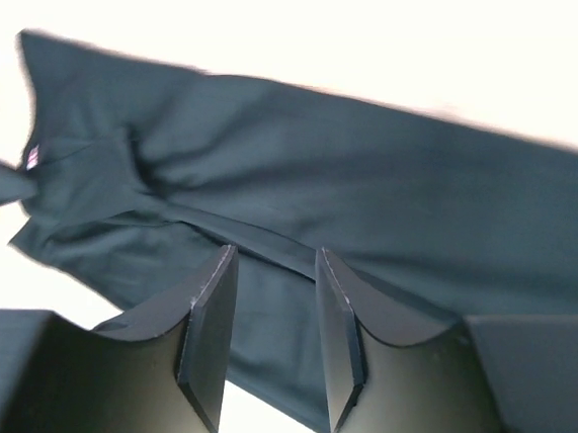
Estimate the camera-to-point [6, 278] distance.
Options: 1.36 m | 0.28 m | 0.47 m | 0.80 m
0.47 m
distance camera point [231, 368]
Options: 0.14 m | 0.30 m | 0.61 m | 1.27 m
0.30 m
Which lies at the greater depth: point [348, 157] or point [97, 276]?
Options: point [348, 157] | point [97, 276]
point [97, 276]
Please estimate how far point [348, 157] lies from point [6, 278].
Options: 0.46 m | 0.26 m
0.46 m
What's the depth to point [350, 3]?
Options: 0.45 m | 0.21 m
0.21 m
